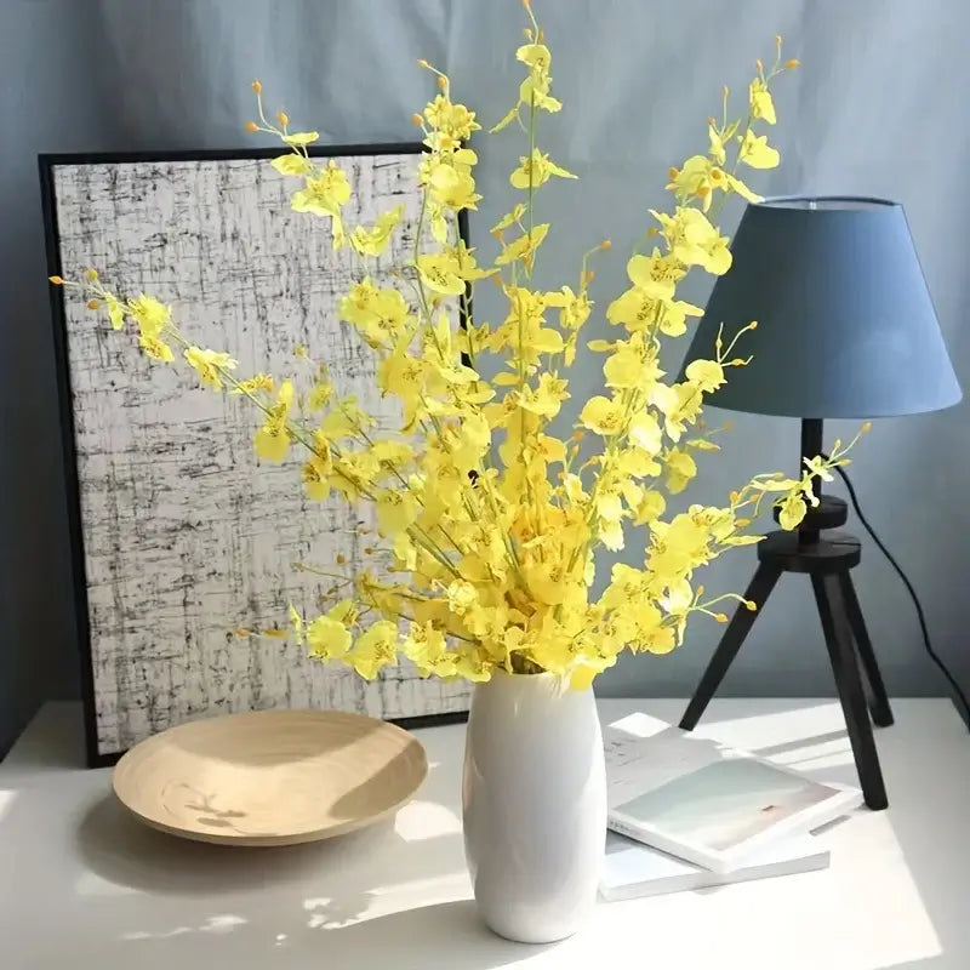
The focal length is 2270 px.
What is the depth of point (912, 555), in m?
2.228
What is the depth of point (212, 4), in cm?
209.6
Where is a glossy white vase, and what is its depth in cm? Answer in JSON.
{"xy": [532, 806], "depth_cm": 172.5}
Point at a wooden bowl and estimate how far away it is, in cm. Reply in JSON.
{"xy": [269, 776], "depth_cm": 197.9}
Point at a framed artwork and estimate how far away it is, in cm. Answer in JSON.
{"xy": [195, 440], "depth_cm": 207.7}
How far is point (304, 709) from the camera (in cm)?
207.8
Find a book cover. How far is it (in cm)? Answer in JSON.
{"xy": [708, 794], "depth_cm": 194.7}
